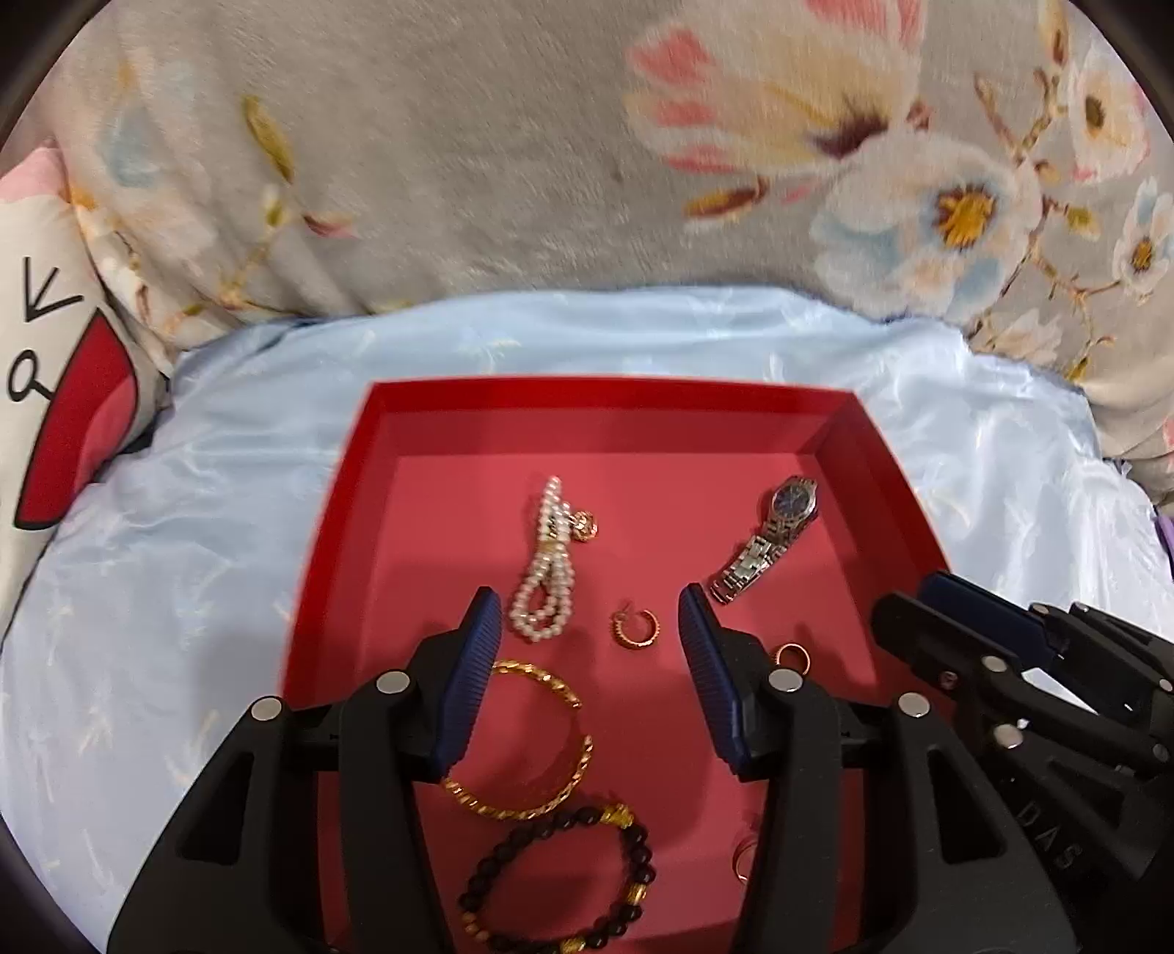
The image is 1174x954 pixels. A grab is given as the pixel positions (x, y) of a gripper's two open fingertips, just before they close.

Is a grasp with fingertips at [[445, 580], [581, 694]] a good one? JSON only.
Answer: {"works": false, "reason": "slips"}

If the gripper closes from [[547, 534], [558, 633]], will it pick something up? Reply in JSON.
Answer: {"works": false, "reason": "too_narrow"}

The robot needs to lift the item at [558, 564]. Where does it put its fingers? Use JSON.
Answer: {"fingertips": [[470, 564], [621, 557]]}

